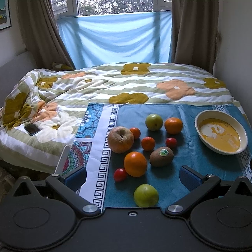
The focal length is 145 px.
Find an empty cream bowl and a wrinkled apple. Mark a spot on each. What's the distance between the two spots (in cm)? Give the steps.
Empty cream bowl: at (241, 135), depth ≈ 39.8 cm
Wrinkled apple: at (121, 139), depth ≈ 36.2 cm
Offset across the image ≈ 40.5 cm
Depth offset = 39.8 - 36.2 = 3.6 cm
Total distance = √(offset across the image² + depth offset²) = √(40.5² + 3.6²) = 40.7 cm
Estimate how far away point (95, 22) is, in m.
1.224
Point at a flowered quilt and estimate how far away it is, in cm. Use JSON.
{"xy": [116, 85], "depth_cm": 107.0}
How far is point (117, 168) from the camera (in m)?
0.368
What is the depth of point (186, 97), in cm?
92.5
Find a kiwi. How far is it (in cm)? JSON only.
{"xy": [161, 156], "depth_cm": 34.8}
